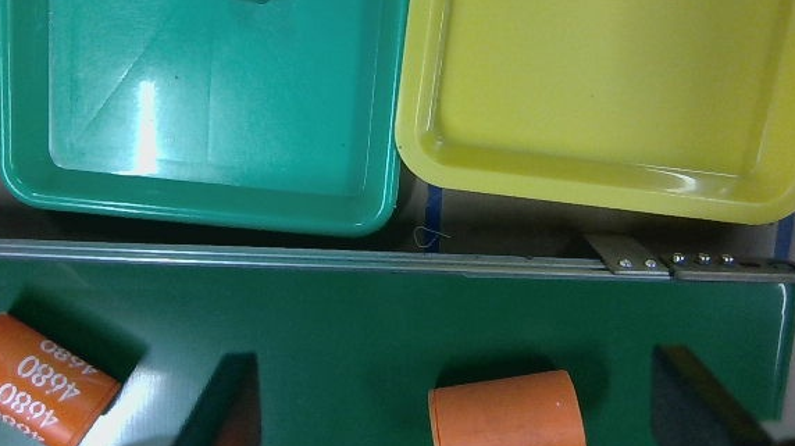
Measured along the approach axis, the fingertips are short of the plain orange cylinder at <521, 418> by 18.5 centimetres.
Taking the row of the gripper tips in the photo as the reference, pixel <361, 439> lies below it.
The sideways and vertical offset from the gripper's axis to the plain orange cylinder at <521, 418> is 5.2 centimetres right and 12.0 centimetres down.
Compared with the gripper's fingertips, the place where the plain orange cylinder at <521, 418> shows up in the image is lower.
